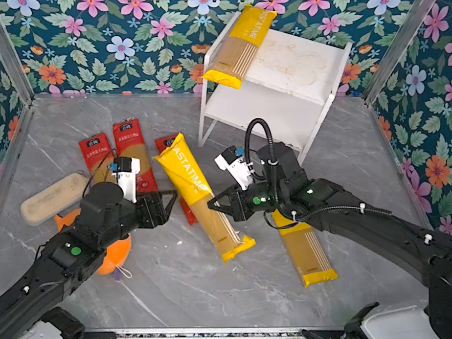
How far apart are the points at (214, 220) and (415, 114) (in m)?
0.704
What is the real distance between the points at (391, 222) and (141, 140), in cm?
72.8
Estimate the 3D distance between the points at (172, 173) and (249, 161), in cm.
18.9
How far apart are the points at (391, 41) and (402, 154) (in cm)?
34.9
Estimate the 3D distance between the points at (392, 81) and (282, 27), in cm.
41.7
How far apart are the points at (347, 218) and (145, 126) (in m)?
0.716
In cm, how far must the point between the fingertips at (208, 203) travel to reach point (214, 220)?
4.0
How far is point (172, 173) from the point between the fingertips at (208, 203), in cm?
10.8
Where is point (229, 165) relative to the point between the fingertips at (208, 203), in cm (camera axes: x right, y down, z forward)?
3.9, -9.0, -5.6
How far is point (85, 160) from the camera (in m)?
1.057
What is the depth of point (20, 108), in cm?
125.4
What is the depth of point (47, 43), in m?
1.112
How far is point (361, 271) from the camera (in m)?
0.870
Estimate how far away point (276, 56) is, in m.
0.852
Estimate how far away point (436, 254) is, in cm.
45.6
